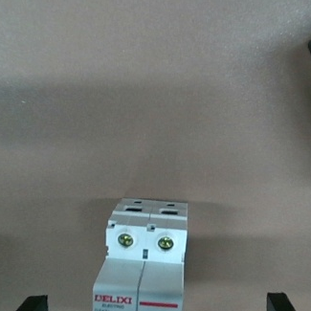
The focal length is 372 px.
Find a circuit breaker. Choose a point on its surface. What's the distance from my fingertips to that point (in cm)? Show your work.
Where the fingertips would meet: at (157, 301), depth ≈ 16.4 cm
Circuit breaker: at (143, 309), depth ≈ 14.5 cm
Forward = object depth − fingertip depth = 14.5 − 16.4 = -1.9 cm
Right of the fingertips ≈ -0.5 cm
Down from the fingertips ≈ -0.3 cm
Total distance = √(forward² + right² + down²) = √((-1.9)² + (-0.5)² + (-0.3)²) = 2.0 cm
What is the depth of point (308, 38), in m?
0.179
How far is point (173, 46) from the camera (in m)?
0.183
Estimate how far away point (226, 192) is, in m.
0.201
